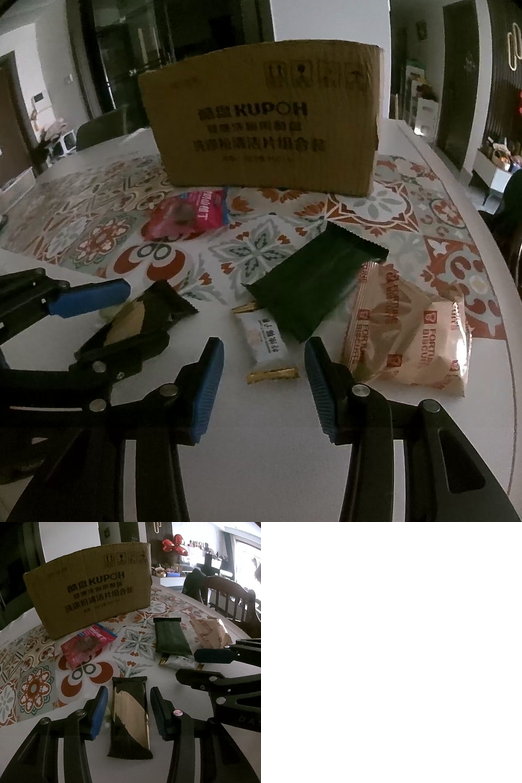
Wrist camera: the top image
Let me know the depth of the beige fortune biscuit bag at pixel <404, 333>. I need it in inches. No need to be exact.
4 inches

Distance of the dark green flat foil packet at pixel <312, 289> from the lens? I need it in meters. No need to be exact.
0.14 meters

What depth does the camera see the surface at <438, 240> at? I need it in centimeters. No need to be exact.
17 centimeters

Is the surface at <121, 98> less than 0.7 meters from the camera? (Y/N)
N

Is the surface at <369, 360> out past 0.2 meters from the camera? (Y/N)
N

